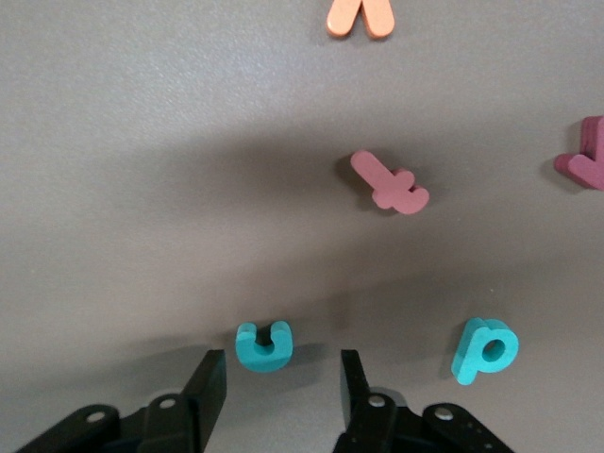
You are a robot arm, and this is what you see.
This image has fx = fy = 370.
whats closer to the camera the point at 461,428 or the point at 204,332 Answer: point at 461,428
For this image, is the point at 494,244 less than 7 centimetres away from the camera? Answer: No.
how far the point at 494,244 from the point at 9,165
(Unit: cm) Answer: 19.5
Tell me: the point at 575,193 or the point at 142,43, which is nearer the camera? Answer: point at 142,43
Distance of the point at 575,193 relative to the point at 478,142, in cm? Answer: 5.1
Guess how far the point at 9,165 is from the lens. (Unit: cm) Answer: 13.4
